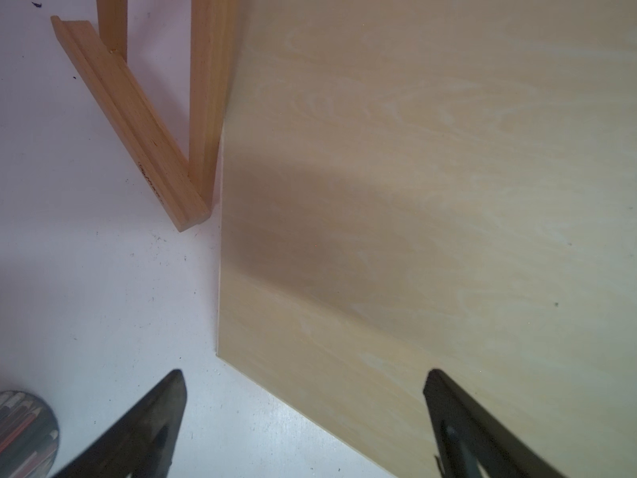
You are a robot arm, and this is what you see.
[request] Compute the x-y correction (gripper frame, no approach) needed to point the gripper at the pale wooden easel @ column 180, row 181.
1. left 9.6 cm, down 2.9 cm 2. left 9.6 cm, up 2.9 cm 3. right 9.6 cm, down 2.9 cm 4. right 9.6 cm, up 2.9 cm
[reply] 2.
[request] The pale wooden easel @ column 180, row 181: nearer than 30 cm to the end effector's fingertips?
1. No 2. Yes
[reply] 2.
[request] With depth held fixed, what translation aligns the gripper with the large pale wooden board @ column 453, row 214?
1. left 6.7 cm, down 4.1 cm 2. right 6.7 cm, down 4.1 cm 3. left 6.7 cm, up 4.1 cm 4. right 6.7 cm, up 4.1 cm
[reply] 4.
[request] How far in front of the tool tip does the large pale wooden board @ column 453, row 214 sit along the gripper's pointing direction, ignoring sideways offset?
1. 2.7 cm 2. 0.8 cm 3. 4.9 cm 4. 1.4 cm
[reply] 3.
